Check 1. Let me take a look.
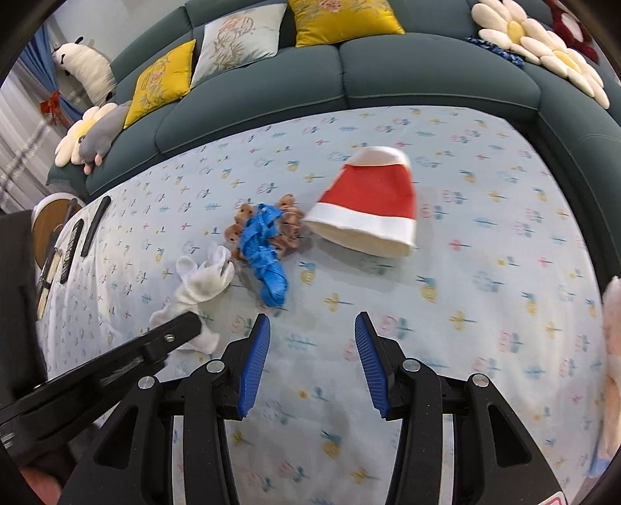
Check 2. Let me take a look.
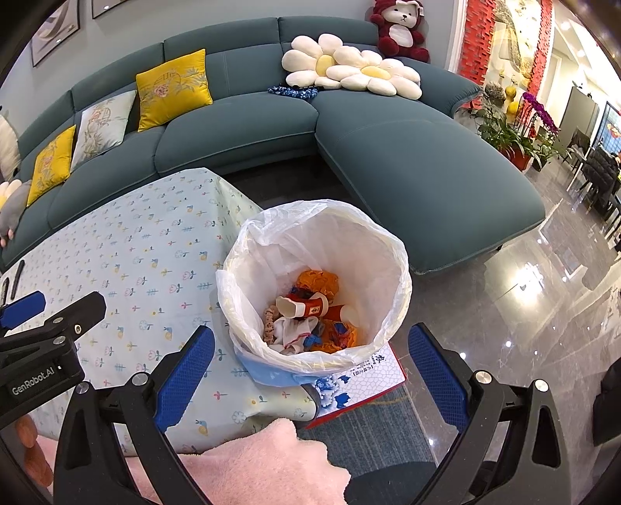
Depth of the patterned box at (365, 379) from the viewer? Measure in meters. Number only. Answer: 0.463
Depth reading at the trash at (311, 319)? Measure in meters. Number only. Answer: 0.445
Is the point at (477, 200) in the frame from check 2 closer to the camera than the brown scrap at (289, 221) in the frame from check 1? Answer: No
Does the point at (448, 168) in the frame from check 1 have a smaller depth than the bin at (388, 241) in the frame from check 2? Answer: Yes
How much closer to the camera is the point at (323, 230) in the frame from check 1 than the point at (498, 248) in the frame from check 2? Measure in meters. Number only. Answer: 0.758
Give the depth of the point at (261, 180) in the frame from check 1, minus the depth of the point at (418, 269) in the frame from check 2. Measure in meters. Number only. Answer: -0.245
